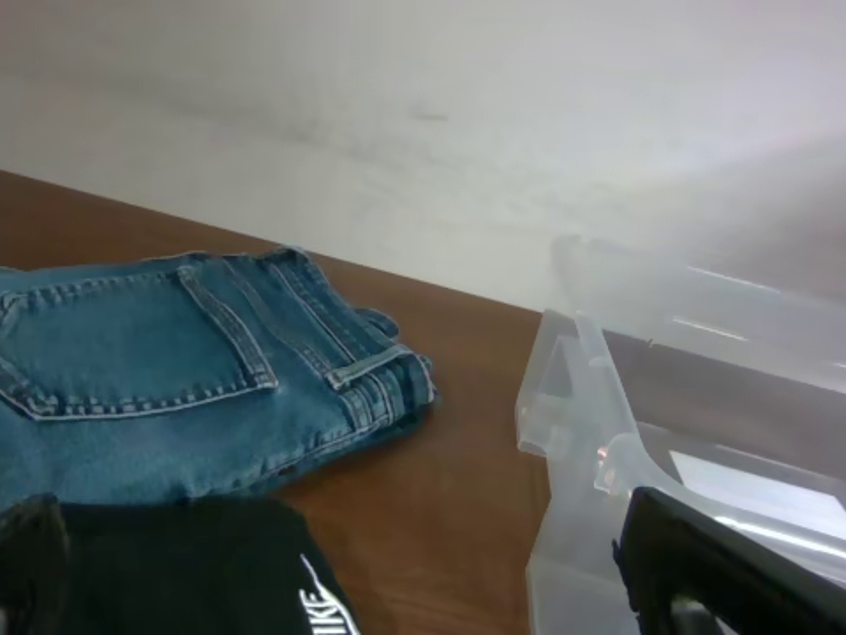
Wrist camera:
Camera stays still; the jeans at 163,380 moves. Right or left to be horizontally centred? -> right
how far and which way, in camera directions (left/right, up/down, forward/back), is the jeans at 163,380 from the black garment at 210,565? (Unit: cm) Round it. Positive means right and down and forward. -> [-4, -7, +7]
